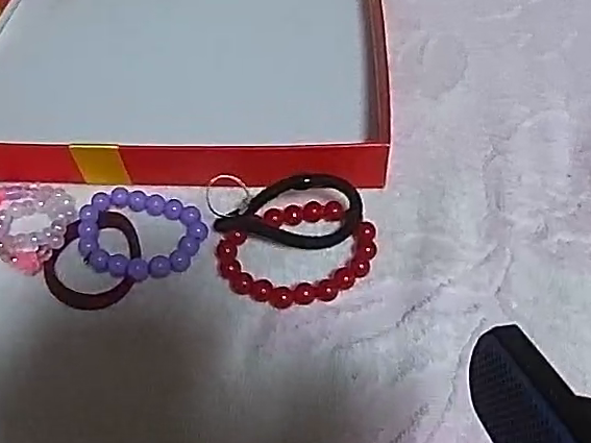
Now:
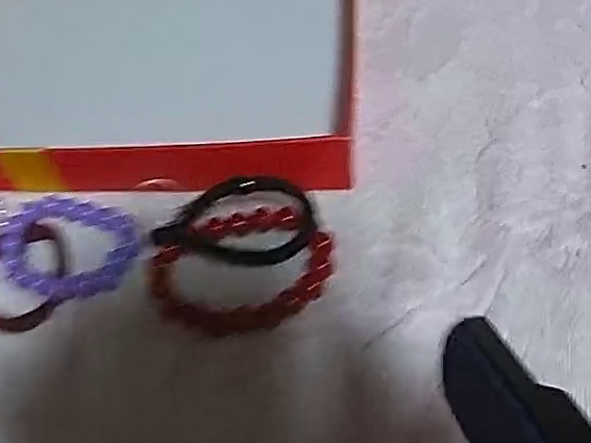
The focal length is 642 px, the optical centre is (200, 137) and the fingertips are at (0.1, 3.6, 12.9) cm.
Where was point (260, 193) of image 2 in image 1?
[315, 189]
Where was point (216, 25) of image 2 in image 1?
[253, 42]
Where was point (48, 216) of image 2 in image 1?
[116, 206]
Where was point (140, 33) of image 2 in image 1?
[182, 45]
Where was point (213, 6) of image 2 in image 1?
[248, 24]
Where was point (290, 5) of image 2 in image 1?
[318, 28]
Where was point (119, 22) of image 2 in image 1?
[160, 33]
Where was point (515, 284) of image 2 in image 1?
[520, 266]
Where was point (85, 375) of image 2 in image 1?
[163, 345]
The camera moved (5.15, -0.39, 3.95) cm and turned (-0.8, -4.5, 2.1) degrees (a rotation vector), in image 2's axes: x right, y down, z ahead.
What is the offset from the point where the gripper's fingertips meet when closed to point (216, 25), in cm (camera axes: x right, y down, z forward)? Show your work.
In image 1: (253, 42)
Lens distortion: small
Without the rotation = (253, 42) rotated by (0.8, 4.5, -2.1) degrees = (301, 29)
Shift in x = 301 - 216 = 85 px
Pixels from centre = 301 - 200 = 101 px
Depth = (focal length × move right - pixels from centre × move ahead) / shift = (642 × 5.15 - 101 × 3.95) / 85 = (3306.3 - 398.95) / 85 = 2907.35 / 85 = 34.2 cm
Right of the camera = (x - centre x) × depth / focal length = (216 - 200) × 34.2 / 642 = 0.9 cm
Down from the camera = (y - centre y) × depth / focal length = (25 - 137) × 34.2 / 642 = -6.0 cm
From the fingertips = (right, down, depth) - fingertips = (0.9, -6.0, 34.2) - (0.1, 3.6, 12.9) = (0.8, -9.6, 21.3) cm
Is that point where the fingertips would close? no
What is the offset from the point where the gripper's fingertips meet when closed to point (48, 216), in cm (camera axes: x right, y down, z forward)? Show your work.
In image 1: (116, 206)
Lens distortion: small
Without the rotation = (116, 206) rotated by (0.8, 4.5, -2.1) degrees = (169, 199)
Shift in x = 169 - 48 = 121 px
Pixels from centre = 169 - 200 = -31 px
Depth = (focal length × move right - pixels from centre × move ahead) / shift = (642 × 5.15 - (-31) × 3.95) / 121 = (3306.3 - (-122.45)) / 121 = 3428.75 / 121 = 28.3 cm
Right of the camera ≈ -6.9 cm
Down from the camera ≈ 3.5 cm
From the fingertips = (right, down, depth) - fingertips = (-6.9, 3.5, 28.3) - (0.1, 3.6, 12.9) = (-7.0, -0.1, 15.4) cm
Is that point where the fingertips would close? no
